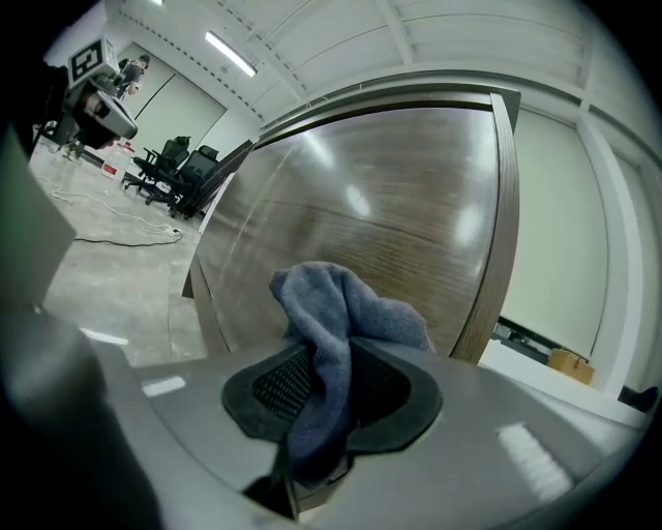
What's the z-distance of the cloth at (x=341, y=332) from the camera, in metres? About 0.097 metres.
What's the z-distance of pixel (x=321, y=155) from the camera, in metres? About 0.223 metres.
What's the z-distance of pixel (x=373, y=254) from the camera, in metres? About 0.127 metres.
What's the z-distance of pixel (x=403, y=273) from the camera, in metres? About 0.111 metres.
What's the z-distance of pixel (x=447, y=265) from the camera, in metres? About 0.097 metres.
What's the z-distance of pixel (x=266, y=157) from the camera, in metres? About 0.372 metres.
